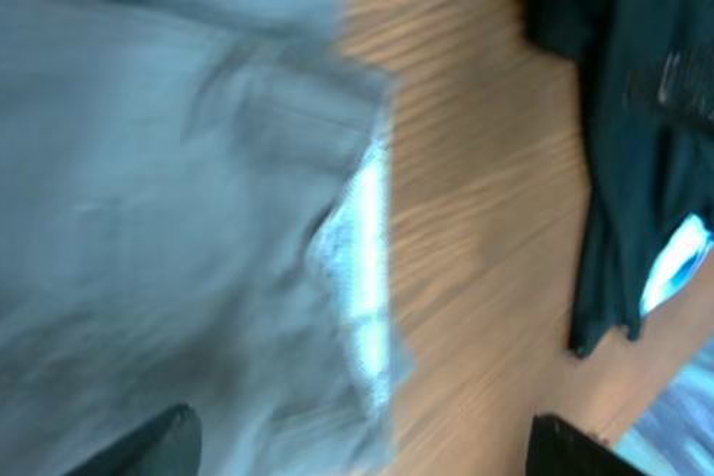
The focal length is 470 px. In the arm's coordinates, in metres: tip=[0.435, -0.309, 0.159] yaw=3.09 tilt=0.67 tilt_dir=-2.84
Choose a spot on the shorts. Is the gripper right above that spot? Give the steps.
Shorts: at (121, 218)
Where the gripper would land: (159, 264)
Error right in the image ≈ -0.015 m
Error up in the image ≈ 0.023 m
Image right, in the arm's axes = (cos(yaw), sin(yaw)) = (cos(3.09), sin(3.09)) = (-0.999, 0.052)
Image up, in the arm's axes = (-sin(yaw), cos(yaw)) = (-0.052, -0.999)
Move = error right × image right + error up × image up = -0.015 × (-0.999, 0.052) + 0.023 × (-0.052, -0.999) = (0.014, -0.024) m
Target = tip + move = (0.435, -0.309) + (0.014, -0.024) = (0.449, -0.333) m
Length of the move = √(0.014² + (-0.024)²) = 0.028 m
Lined up (within 0.02 m)? 0.028 ≥ 0.02, so no
